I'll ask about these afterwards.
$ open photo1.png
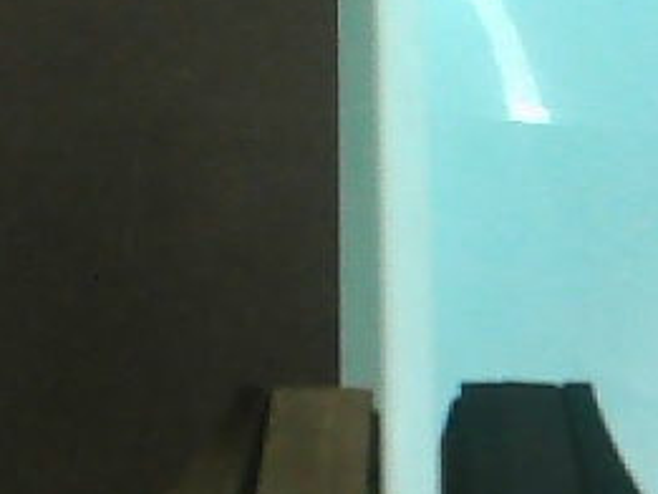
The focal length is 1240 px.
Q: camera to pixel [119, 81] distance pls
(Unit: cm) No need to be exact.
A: Approximately 50 centimetres
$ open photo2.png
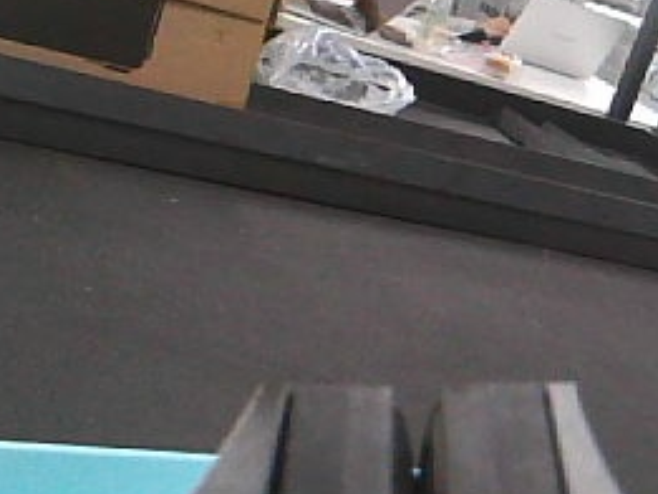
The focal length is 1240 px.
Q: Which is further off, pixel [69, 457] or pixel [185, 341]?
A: Pixel [185, 341]
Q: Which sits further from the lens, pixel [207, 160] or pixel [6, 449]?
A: Pixel [207, 160]
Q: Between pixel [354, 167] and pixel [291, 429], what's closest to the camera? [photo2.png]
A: Pixel [291, 429]
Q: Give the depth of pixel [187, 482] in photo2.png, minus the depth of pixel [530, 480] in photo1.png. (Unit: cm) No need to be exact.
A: 45 centimetres
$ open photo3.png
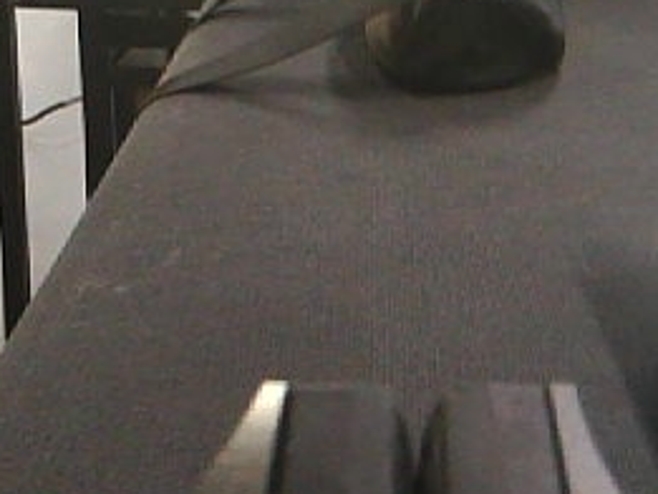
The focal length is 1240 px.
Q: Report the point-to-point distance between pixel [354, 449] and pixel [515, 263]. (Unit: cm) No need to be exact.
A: Approximately 47 centimetres
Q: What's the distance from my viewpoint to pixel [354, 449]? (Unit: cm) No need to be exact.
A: Approximately 10 centimetres
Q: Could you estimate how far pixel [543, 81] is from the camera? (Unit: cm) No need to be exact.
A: Approximately 84 centimetres
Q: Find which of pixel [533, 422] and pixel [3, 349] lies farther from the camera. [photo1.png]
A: Pixel [3, 349]
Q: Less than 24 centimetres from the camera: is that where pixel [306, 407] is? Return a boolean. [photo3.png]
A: True
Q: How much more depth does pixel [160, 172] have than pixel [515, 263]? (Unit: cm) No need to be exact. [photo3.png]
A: Approximately 11 centimetres
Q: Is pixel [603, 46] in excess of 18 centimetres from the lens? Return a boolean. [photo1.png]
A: True
